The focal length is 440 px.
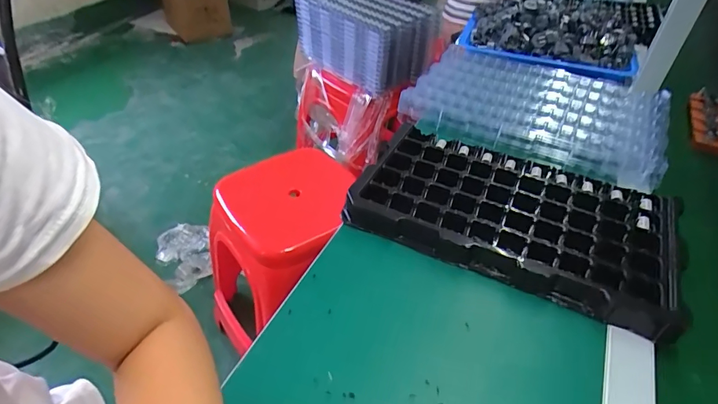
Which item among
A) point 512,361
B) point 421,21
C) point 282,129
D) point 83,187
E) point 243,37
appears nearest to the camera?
point 83,187

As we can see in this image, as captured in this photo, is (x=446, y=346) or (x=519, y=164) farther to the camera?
(x=519, y=164)

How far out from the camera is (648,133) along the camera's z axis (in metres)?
0.62

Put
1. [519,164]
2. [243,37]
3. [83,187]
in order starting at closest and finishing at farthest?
1. [83,187]
2. [519,164]
3. [243,37]

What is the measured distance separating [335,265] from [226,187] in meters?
0.52

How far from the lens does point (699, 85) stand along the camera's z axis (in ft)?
2.62

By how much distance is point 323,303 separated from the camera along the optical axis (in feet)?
1.44

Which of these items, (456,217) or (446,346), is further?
(456,217)

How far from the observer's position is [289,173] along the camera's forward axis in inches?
36.78

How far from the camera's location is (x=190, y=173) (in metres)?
1.62

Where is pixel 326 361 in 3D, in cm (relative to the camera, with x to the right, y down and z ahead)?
(-2.9, 14.3, 39.6)

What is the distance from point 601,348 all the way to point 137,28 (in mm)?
2552

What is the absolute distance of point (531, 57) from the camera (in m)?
0.81

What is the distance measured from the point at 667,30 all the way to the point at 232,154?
1.39m

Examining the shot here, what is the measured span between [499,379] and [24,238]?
362mm

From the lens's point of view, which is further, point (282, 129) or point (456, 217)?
point (282, 129)

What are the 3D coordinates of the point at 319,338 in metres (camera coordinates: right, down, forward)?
(-0.036, 0.127, 0.412)

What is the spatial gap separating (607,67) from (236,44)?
75.51 inches

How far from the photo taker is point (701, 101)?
2.500 ft

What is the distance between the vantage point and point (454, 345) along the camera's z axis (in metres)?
0.41

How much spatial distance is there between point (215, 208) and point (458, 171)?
58.0 cm

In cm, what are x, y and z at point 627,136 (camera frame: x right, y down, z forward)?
(37.6, -9.2, 62.0)

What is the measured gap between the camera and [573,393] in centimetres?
37.6
